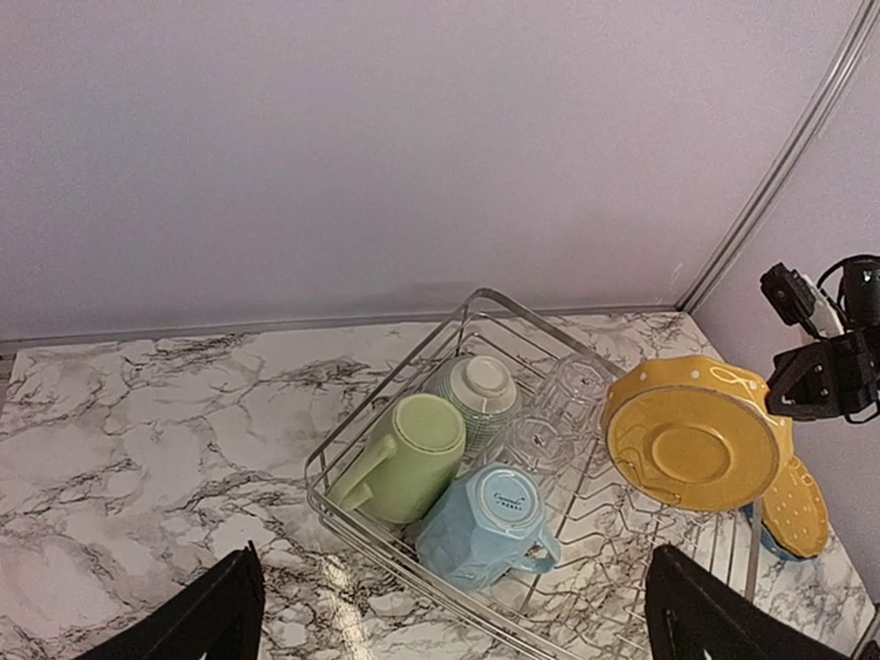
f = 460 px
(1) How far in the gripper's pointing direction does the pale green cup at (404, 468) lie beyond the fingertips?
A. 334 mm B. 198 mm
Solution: B
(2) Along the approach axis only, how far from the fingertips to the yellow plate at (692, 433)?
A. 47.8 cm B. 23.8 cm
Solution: B
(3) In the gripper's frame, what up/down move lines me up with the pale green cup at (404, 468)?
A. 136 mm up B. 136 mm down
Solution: B
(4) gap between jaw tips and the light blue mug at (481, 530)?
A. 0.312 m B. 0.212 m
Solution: B
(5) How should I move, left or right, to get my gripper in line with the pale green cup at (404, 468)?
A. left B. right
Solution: A
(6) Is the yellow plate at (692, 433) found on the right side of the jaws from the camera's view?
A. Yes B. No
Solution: A
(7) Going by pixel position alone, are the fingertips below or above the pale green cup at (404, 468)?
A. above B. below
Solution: B
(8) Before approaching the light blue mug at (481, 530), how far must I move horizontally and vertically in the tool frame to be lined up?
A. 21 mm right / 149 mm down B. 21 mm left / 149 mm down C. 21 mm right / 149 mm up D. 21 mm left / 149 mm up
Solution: A
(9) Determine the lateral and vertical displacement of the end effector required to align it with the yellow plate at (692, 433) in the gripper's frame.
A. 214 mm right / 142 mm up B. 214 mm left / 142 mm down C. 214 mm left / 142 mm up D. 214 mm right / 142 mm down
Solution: D
